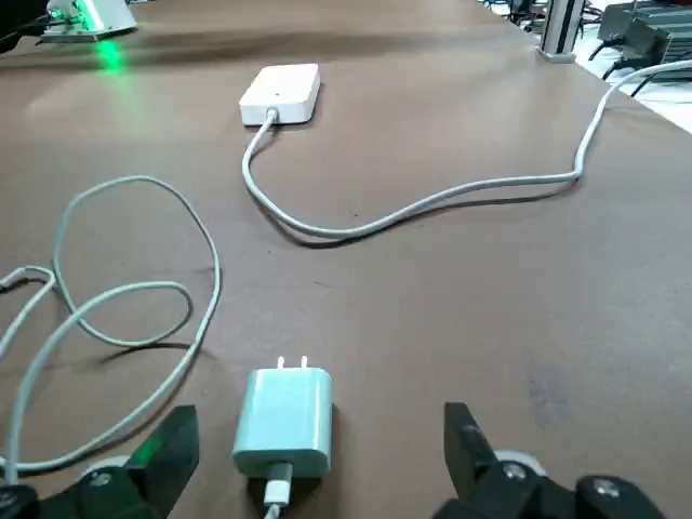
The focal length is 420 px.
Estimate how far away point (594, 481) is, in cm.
9.1
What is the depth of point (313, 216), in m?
0.359
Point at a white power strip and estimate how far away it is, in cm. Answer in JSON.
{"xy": [287, 89], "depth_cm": 54.4}
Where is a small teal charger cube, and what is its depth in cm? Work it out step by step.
Position in the image: (284, 426)
Edges: (282, 368), (282, 461)
Span in pixels = 461 − 368 = 93 px
True span ≈ 4.3 cm
Depth = focal length × true span ÷ span in pixels = 420 × 4.3 ÷ 93 = 19.4 cm
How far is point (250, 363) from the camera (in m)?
0.244
